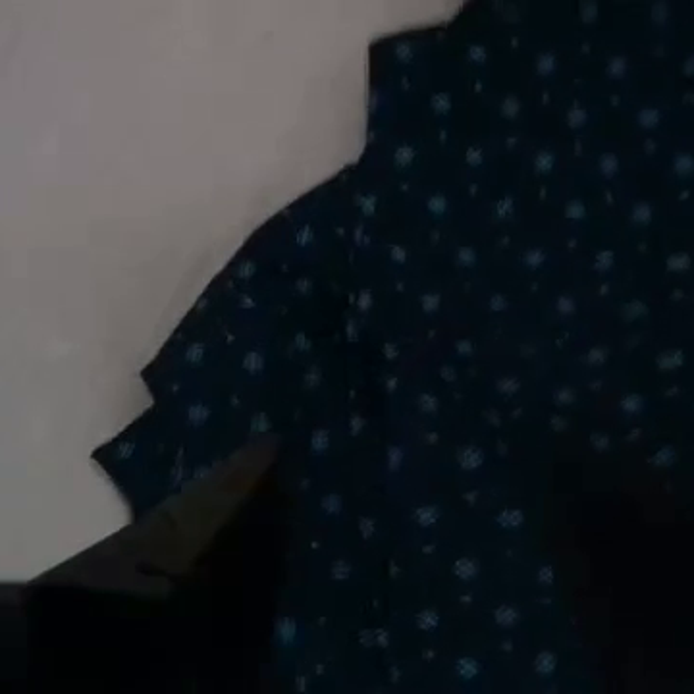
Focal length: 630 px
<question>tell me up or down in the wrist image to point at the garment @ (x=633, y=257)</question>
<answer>up</answer>
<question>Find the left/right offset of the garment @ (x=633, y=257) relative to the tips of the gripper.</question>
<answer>0.063 m to the right</answer>
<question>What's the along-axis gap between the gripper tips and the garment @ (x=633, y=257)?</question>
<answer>0.076 m</answer>
